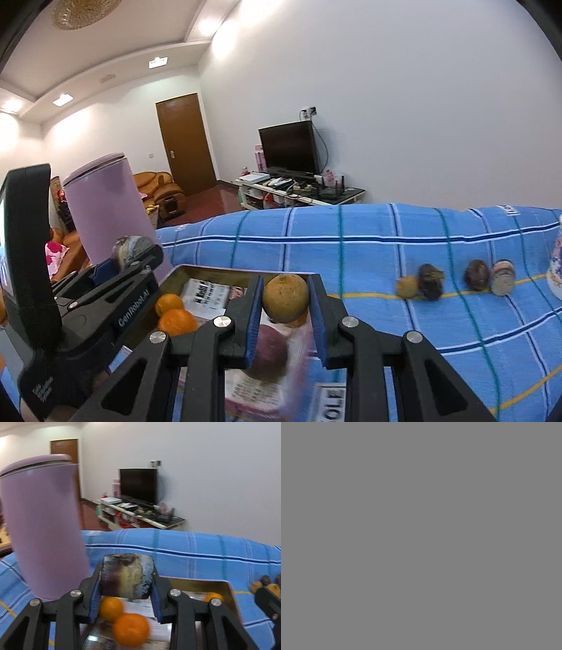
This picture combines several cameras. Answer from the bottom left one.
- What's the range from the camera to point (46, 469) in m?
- It's roughly 0.12 metres from the lens.
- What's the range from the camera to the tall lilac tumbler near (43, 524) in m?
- It's roughly 0.14 metres from the lens.
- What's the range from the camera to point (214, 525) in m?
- It's roughly 1.30 metres from the lens.
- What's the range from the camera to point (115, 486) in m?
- It's roughly 2.25 metres from the lens.
